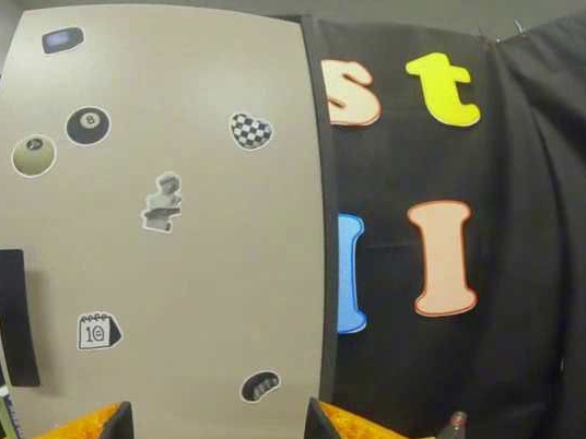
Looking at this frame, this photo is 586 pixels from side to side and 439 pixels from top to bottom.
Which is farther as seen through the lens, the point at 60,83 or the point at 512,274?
the point at 512,274

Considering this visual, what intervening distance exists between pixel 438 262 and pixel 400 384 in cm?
31.5

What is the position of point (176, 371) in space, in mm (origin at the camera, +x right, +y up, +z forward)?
(-96, -148, 266)

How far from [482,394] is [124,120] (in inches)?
36.57

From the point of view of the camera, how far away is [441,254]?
72.1cm

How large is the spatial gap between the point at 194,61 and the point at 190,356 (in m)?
0.306

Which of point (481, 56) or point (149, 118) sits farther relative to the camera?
point (481, 56)

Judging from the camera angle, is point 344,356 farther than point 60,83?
Yes

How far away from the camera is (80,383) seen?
0.229 metres

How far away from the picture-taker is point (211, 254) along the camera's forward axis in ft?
0.946

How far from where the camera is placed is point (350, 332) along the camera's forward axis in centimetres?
68.7

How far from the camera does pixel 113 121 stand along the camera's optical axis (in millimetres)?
264

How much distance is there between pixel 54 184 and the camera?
239 millimetres

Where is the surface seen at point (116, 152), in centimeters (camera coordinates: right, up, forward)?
(-14.0, 6.7, 26.3)

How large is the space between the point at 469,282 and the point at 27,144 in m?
0.807

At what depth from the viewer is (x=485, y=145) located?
75.1cm

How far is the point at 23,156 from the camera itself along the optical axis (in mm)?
228

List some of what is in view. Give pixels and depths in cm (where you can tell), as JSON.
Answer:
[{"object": "small bottle", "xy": [452, 434], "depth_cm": 50.3}, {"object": "green-edged box", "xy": [8, 412]}, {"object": "tall pale grey shoe cabinet", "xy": [173, 274], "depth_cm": 27.4}, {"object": "black vertical handle", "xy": [14, 317]}]
